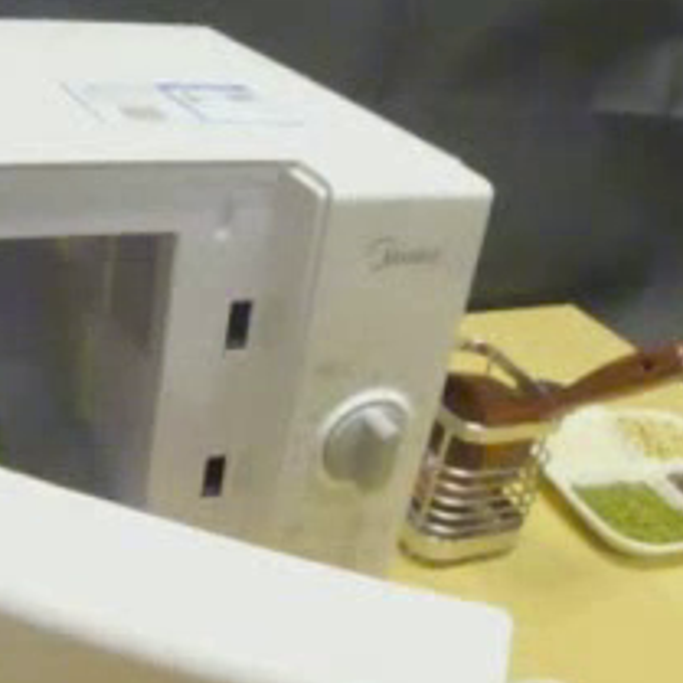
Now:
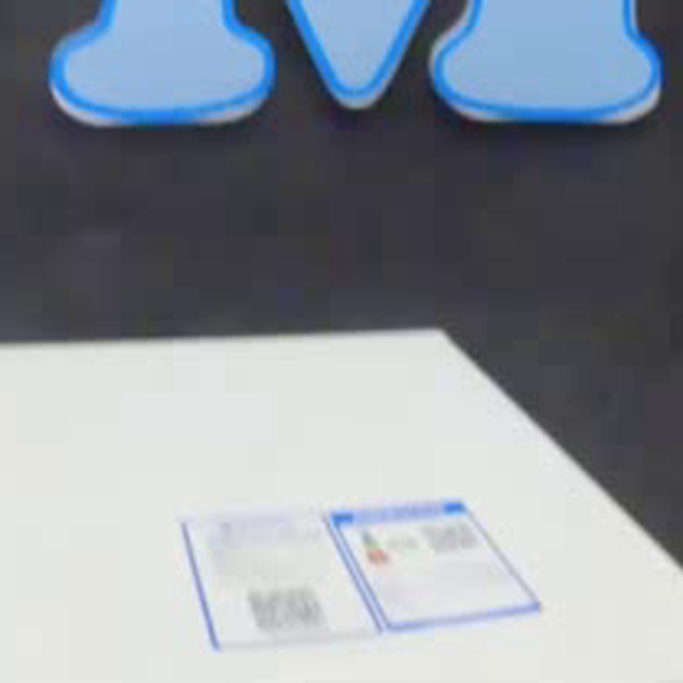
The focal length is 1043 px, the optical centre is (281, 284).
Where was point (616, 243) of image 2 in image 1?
[336, 1]
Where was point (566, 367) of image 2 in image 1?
hidden
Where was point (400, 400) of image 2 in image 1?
[188, 50]
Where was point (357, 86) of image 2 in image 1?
out of view
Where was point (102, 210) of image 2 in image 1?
out of view
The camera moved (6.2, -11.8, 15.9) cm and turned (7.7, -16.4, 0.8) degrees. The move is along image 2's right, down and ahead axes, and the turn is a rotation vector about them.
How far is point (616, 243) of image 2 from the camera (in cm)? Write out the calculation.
In image 1: (336, 1)
Lens distortion: too large to triangulate
Estimated depth: about 60.2 cm
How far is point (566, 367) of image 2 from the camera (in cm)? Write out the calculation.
In image 1: hidden, so can't triangulate
Estimated depth: about 61.8 cm
